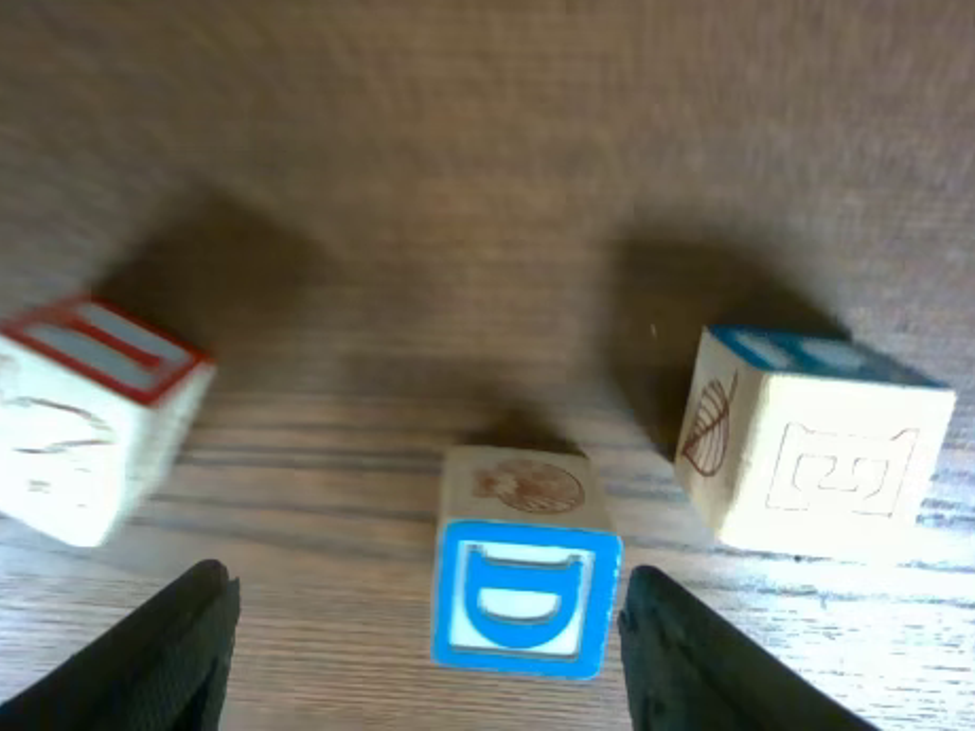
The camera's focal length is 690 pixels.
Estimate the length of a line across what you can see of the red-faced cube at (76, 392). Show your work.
Real size ≈ 4.1 cm
Opposite edges: (15, 518), (116, 310)
Size in pixels = √((116 − 15)² + (518 − 310)²) = 231 px
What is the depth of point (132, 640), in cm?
6.9
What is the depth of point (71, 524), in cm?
11.7
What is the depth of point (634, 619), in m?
0.090
